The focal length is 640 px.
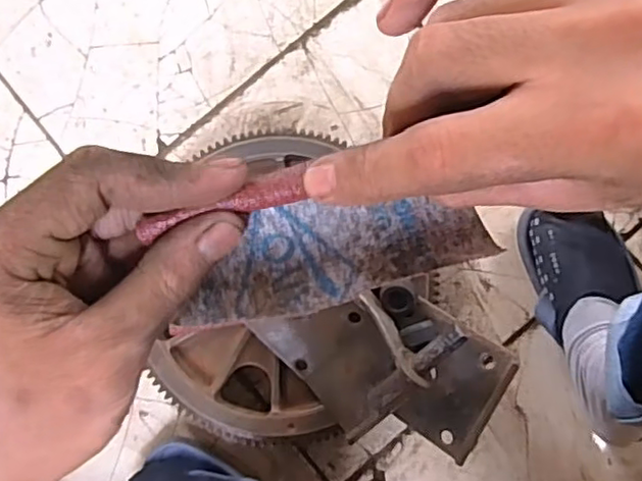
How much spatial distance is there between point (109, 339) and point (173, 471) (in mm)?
524

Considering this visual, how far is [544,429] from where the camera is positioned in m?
0.669

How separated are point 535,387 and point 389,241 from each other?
0.536 meters

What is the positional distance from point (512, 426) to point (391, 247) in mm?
538

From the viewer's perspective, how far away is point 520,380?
67.7 cm

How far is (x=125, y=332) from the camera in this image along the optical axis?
0.610ft

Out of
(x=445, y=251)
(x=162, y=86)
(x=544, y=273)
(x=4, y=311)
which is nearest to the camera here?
(x=4, y=311)

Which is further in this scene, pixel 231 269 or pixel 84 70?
pixel 84 70

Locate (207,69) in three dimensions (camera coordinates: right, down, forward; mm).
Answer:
(-130, -196, 738)

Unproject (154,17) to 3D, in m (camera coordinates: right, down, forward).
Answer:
(-0.193, -0.259, 0.750)

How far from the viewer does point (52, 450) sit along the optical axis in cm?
18.6

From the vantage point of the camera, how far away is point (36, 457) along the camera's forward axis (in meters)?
0.184

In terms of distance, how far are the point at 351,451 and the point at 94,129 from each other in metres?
0.458

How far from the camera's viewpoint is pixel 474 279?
2.270 ft

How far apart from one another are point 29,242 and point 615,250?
0.609 meters

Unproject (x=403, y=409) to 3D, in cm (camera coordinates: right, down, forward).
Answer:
(7.7, 15.6, 59.5)

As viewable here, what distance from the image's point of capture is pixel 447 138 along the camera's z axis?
6.05 inches

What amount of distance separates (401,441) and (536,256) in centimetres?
23.8

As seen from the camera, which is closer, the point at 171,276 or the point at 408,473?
the point at 171,276

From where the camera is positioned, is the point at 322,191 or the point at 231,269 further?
the point at 231,269

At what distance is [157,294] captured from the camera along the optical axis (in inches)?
7.46

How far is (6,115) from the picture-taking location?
747mm

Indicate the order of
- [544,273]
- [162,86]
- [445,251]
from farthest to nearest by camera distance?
1. [162,86]
2. [544,273]
3. [445,251]
